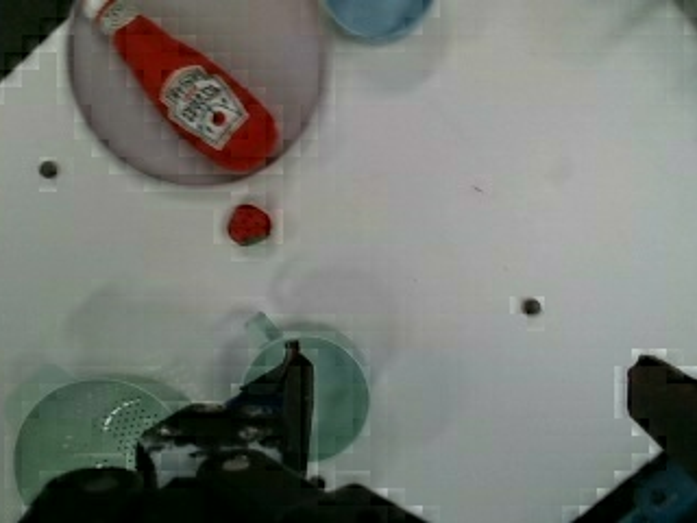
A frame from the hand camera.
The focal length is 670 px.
measured depth of the point at (194,500) = 3.9in
extra camera distance the point at (288,391) compared to the point at (190,482) = 1.2in
the point at (247,423) distance to camera = 4.7in
the point at (99,493)-to-point at (271,391) depth gap = 1.6in
sensor-to-point at (303,371) distance = 5.8in
range the point at (288,391) to the point at (303,371) = 0.5in
real distance the point at (247,423) to the point at (99,493) = 1.2in
